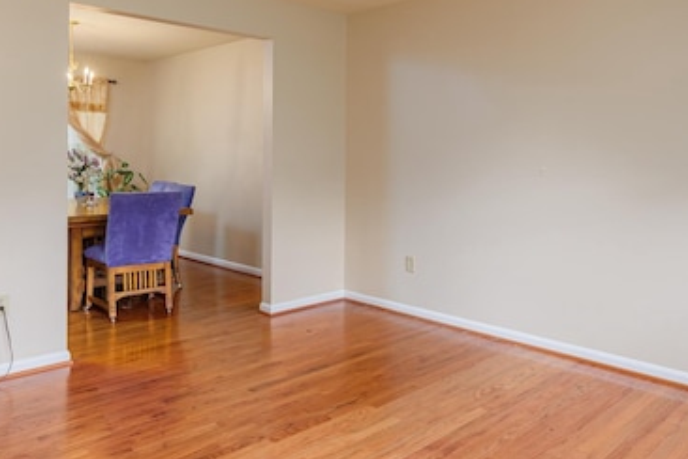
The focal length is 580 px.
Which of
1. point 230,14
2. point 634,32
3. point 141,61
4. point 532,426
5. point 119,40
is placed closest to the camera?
point 532,426

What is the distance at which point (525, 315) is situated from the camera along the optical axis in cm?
393

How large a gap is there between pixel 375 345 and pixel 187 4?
2.66 m

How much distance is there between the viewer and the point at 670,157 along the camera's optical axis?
10.4 ft

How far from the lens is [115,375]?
338 centimetres

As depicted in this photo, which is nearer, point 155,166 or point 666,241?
point 666,241

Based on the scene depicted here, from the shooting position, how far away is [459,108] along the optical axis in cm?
420

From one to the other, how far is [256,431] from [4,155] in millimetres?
2092

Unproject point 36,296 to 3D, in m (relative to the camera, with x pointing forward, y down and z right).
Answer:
(3.43, 0.39, -1.80)

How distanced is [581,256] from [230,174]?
4.06 meters

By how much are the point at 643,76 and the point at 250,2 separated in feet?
9.06

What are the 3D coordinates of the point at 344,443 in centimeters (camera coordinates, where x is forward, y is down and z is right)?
(258, 93, 0)

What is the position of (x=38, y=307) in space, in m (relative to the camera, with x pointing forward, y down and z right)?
(3.44, 0.45, -1.80)

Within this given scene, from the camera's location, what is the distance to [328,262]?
5069 mm

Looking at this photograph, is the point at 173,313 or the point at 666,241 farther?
the point at 173,313

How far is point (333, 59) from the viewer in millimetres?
4948

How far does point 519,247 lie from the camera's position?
3.92 m

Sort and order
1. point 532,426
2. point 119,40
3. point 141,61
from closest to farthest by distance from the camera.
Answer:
point 532,426
point 119,40
point 141,61

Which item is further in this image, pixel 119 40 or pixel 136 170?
pixel 136 170

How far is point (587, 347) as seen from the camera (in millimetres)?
3625

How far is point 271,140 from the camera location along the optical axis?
182 inches

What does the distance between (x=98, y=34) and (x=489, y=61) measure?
13.2 ft

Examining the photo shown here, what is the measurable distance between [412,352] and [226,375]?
3.95 ft
